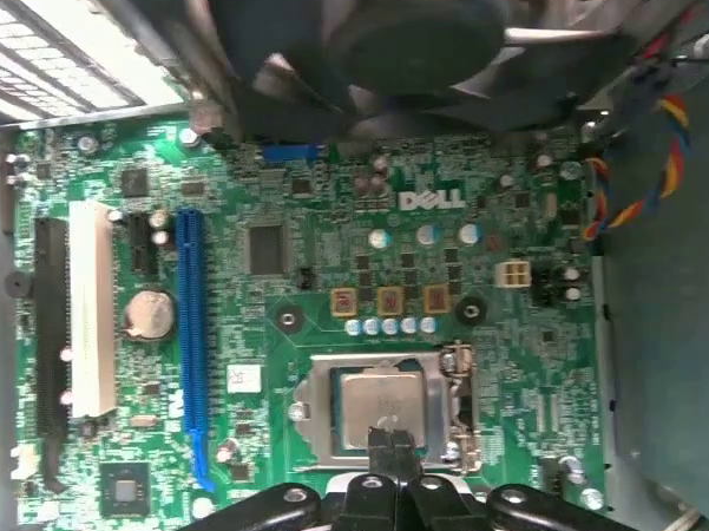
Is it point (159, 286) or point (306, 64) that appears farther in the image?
point (159, 286)

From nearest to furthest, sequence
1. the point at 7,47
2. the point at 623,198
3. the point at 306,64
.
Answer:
1. the point at 306,64
2. the point at 7,47
3. the point at 623,198

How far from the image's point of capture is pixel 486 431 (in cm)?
18.6

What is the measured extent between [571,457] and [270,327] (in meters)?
0.13

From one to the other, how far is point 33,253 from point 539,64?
20.9 cm

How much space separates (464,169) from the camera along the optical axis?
0.628 ft

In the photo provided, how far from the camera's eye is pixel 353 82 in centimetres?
10.6

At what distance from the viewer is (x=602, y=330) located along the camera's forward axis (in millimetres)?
190

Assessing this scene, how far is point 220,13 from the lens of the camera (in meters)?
0.10

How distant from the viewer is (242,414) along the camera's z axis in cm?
19.3

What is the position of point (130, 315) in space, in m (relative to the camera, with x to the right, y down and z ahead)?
(-0.092, 0.021, 0.192)

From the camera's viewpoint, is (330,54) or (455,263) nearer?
(330,54)

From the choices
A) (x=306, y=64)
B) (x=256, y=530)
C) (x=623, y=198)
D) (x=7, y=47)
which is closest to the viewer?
(x=256, y=530)

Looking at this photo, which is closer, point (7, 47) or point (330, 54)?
point (330, 54)

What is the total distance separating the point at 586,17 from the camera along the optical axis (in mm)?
107

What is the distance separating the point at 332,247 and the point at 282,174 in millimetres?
37

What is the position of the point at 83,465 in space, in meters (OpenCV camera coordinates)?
(-0.115, 0.085, 0.195)

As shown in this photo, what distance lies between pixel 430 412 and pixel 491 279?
2.31 inches

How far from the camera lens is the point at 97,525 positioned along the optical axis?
194mm

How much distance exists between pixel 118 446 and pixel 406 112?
0.579 ft

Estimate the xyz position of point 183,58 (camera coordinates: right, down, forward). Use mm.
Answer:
(-34, -41, 92)

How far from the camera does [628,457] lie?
0.18 metres

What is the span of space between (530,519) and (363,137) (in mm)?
110
